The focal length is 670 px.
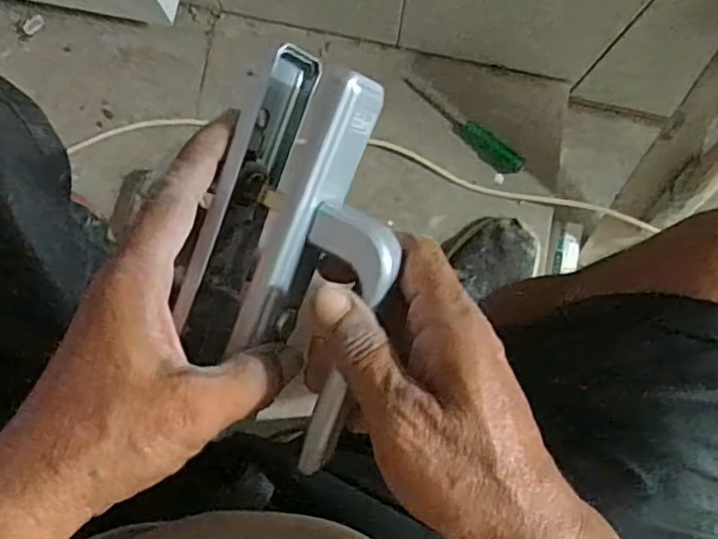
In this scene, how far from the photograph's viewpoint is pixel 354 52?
0.907 m

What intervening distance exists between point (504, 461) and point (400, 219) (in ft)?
2.138

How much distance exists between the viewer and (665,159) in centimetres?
75.7

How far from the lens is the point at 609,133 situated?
92.1 cm

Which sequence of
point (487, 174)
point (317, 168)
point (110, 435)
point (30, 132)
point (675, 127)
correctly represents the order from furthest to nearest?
point (487, 174) > point (675, 127) > point (30, 132) > point (317, 168) > point (110, 435)

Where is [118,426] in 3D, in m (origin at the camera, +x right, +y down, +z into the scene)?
(-0.089, 0.058, 0.247)

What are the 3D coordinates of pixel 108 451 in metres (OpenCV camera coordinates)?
(-0.092, 0.067, 0.244)

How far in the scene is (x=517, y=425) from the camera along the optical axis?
25.9cm

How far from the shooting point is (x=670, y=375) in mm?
400

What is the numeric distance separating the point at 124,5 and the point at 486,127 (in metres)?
0.511

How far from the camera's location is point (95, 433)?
0.804 ft

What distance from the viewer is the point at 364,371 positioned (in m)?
0.263

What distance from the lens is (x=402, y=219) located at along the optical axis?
0.887 meters

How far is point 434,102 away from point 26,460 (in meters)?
0.765

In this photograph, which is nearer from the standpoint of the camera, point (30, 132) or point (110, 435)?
point (110, 435)

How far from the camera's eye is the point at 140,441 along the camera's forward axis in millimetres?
249

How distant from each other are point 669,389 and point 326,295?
236mm

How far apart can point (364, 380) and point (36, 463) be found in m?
0.124

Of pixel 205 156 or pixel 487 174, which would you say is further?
pixel 487 174

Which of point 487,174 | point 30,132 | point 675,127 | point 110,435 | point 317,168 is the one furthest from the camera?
point 487,174

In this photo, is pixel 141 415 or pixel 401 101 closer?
pixel 141 415

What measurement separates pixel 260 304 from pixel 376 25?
0.688 metres

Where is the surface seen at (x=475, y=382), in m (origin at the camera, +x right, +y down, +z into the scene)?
(0.044, 0.042, 0.253)
